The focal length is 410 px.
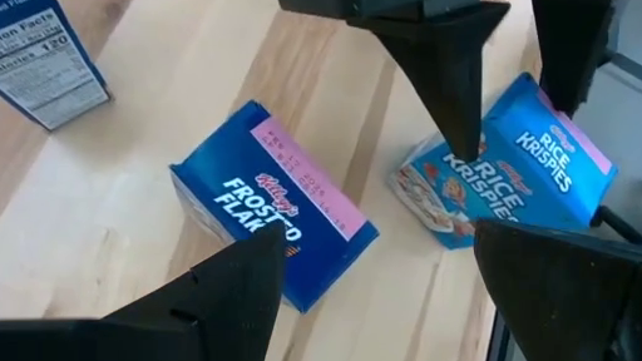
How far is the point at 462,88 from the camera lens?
0.144 metres

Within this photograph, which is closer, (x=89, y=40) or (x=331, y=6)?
(x=331, y=6)

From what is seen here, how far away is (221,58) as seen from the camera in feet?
0.933

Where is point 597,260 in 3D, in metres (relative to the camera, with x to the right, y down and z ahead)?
(0.045, 0.013, 0.064)

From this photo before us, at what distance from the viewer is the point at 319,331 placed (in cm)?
27.5

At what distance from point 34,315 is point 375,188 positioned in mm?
221

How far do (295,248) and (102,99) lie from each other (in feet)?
0.574

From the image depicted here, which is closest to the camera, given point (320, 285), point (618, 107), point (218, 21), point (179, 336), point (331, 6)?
point (179, 336)

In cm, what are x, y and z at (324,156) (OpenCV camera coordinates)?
(0.3, -1.8, 29.7)

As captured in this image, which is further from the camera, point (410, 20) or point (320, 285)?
point (320, 285)

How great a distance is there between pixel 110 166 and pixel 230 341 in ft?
0.715

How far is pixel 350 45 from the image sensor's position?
0.318m

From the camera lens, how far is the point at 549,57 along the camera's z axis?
181 mm

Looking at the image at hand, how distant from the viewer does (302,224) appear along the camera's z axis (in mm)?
155

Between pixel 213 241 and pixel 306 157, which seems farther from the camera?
pixel 213 241

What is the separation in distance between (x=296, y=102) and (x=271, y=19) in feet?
0.217

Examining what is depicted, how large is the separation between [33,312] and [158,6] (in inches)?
7.90

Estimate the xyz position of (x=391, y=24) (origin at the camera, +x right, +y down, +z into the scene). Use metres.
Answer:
(0.024, -0.054, 0.136)

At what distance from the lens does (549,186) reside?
180 mm

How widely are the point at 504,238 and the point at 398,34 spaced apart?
0.278ft

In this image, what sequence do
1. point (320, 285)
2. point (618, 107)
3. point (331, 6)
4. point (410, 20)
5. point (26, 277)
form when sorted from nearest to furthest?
point (331, 6) < point (410, 20) < point (320, 285) < point (26, 277) < point (618, 107)

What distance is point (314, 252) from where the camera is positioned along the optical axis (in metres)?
0.155

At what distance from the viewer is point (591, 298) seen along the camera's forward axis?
62 millimetres
